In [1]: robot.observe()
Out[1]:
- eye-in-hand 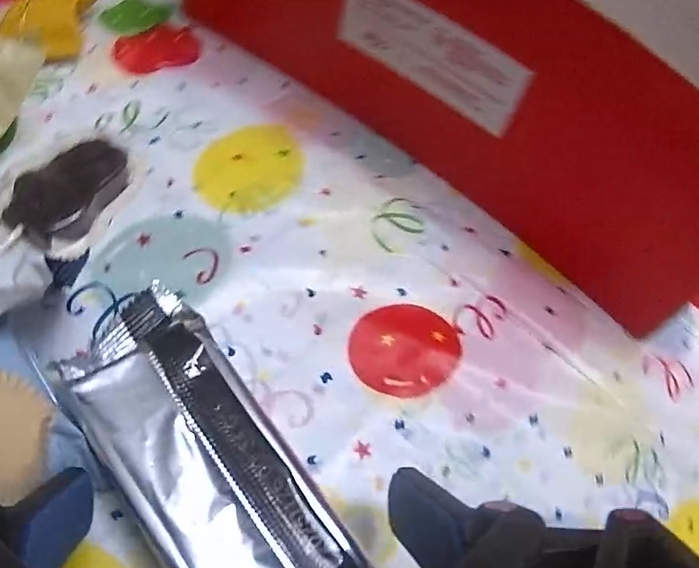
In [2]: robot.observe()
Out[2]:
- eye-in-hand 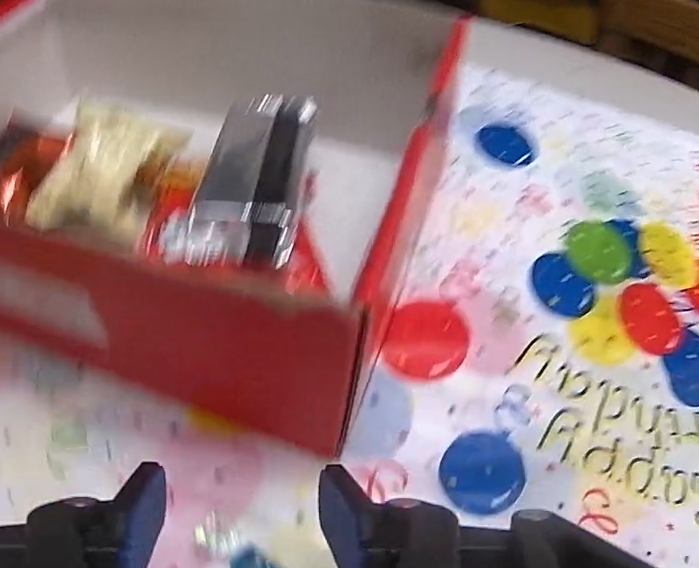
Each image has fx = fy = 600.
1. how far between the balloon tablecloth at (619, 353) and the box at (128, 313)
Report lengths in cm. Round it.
roughly 24cm
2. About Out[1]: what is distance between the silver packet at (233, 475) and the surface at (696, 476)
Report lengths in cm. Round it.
roughly 19cm
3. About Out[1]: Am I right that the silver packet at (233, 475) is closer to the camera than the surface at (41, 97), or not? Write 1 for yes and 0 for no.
1
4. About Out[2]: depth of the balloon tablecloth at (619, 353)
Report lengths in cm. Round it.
roughly 29cm
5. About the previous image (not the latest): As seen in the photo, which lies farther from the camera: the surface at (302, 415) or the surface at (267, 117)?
the surface at (267, 117)
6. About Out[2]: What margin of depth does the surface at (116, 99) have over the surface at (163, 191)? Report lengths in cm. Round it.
roughly 11cm
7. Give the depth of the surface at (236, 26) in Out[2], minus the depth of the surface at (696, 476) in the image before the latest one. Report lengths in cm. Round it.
13cm
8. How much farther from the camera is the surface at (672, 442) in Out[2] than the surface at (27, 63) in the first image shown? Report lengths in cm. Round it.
6cm
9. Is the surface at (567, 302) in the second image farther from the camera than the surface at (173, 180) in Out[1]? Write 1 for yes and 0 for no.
1
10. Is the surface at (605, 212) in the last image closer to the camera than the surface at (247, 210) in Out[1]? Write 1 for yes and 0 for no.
0
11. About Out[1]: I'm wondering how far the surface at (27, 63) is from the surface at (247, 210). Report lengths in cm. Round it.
roughly 11cm
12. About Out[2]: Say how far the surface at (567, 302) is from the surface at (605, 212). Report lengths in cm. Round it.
roughly 9cm
